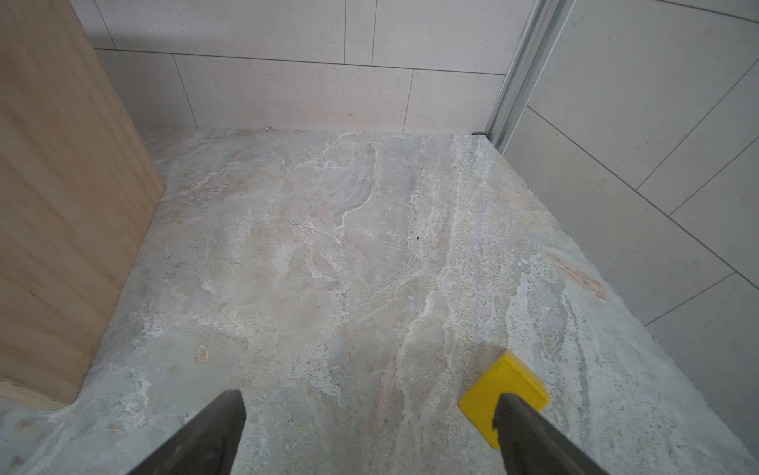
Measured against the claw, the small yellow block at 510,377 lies right.
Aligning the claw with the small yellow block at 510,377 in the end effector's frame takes 8.3cm right and 4.4cm down.
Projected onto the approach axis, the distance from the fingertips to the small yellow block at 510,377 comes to 4.8cm.
